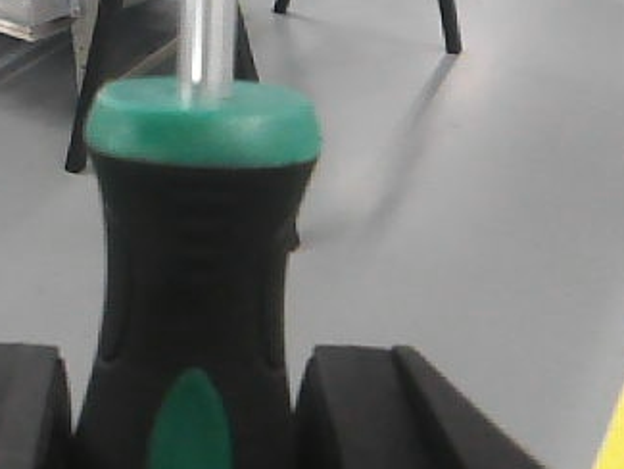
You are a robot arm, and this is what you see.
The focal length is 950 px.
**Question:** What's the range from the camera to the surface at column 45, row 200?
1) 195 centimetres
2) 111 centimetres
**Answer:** 1) 195 centimetres

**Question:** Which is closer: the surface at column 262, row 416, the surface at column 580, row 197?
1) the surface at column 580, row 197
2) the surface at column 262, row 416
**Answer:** 2) the surface at column 262, row 416

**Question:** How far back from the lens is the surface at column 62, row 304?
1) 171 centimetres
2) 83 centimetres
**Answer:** 1) 171 centimetres

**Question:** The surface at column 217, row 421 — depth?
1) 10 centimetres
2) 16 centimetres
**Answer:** 1) 10 centimetres

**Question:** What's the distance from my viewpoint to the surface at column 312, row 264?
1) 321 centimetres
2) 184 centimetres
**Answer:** 2) 184 centimetres

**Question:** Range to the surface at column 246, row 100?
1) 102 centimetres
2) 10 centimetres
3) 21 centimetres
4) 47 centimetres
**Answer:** 2) 10 centimetres

